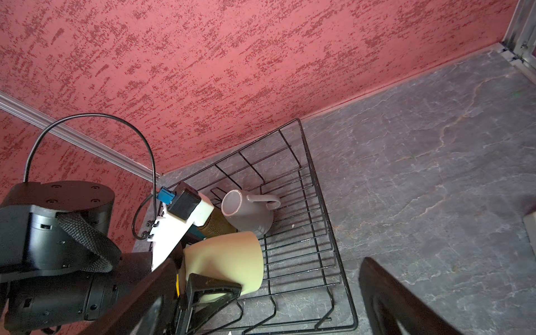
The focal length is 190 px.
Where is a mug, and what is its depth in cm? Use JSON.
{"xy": [246, 208], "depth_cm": 36.6}
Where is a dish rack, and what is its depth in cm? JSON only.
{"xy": [302, 301], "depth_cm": 34.7}
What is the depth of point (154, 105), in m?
0.560
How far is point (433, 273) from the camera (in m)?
0.278
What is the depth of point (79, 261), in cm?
16.8
